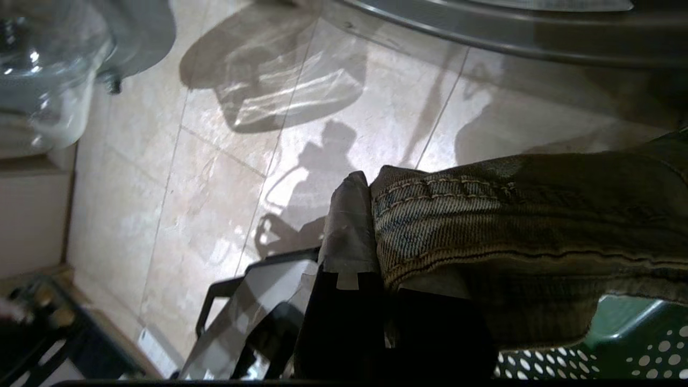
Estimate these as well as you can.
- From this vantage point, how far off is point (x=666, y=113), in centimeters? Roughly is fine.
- 50 centimeters
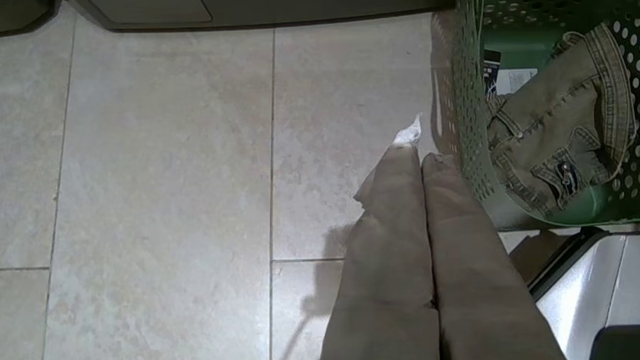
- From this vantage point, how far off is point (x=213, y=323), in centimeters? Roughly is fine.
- 74 centimeters
